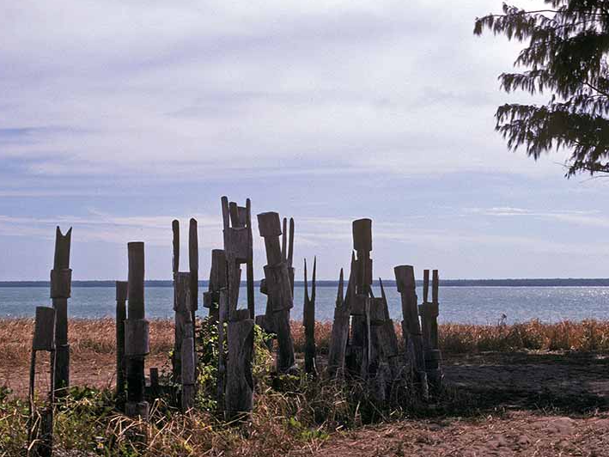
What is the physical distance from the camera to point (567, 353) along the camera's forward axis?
14599mm

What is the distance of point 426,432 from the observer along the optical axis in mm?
7768

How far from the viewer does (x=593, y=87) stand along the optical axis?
1543 centimetres

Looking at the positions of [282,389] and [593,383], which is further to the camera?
[593,383]

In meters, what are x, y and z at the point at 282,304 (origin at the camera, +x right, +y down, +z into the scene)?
(-0.22, 0.76, 8.67)

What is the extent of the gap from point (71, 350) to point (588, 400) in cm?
799

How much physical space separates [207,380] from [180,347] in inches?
19.5

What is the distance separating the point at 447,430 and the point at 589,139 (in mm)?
8832

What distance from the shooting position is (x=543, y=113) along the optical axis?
15.4m

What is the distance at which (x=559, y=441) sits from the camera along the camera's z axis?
24.4 feet

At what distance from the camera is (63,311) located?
288 inches

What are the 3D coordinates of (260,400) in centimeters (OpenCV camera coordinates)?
(-40, 158, 797)

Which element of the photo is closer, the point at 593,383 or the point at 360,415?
the point at 360,415

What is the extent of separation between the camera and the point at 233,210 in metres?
8.76

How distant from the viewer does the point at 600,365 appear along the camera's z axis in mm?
12996

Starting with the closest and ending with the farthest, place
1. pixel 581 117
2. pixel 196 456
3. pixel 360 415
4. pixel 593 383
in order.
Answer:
pixel 196 456 < pixel 360 415 < pixel 593 383 < pixel 581 117

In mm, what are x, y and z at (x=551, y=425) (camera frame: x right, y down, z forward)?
(2274, 1818, 8051)

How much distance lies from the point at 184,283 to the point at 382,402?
2.34m

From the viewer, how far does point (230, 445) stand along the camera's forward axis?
7103mm

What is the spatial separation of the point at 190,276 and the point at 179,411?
129 centimetres

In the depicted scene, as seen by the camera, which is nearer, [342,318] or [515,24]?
[342,318]

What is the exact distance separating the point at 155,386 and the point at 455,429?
9.09ft

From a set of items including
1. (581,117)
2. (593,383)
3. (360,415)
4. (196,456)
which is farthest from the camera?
(581,117)
